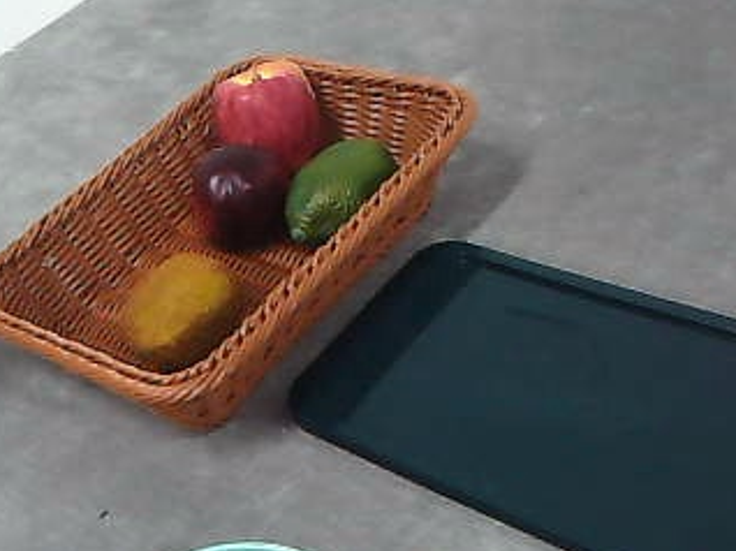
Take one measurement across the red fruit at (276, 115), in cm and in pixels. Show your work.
Physical span: about 6.5 cm
Endpoints: (217, 126), (317, 109)
Span in pixels = sqrt((317 - 217)^2 + (126 - 109)^2) = 101 px
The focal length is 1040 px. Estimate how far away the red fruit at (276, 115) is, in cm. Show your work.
Distance from the camera = focal length * physical span / span in pixels = 1040 * 6.5 / 101 = 66.9 cm
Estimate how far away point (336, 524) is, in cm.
50.3
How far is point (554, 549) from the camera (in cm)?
46.6
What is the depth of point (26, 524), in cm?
54.8
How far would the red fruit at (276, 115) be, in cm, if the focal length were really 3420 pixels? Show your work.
Distance from the camera = focal length * physical span / span in pixels = 3420 * 6.5 / 101 = 220.1 cm
